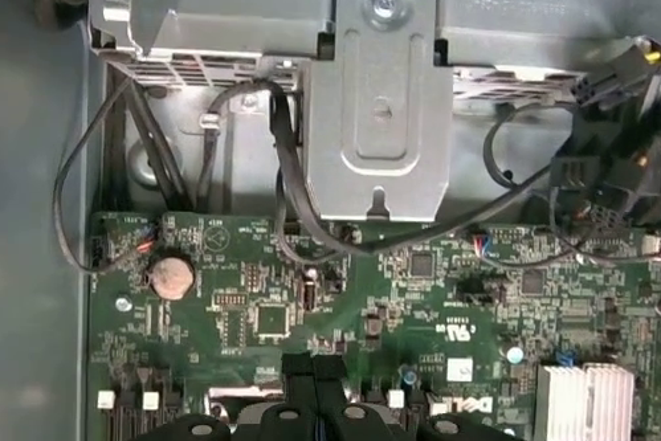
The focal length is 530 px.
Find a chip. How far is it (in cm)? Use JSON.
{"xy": [420, 261], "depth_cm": 26.5}
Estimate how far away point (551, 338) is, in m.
0.27
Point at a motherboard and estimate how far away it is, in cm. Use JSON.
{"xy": [437, 331], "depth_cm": 26.7}
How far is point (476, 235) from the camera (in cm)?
25.1
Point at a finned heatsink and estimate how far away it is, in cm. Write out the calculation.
Location: (584, 404)
Edge pixels: (537, 409), (632, 409)
Apparent size = 632 - 537 = 95 px
True size ≈ 4.9 cm
Depth = focal length * true size / apparent size = 530 * 4.9 / 95 = 27.3 cm
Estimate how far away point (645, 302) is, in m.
0.27
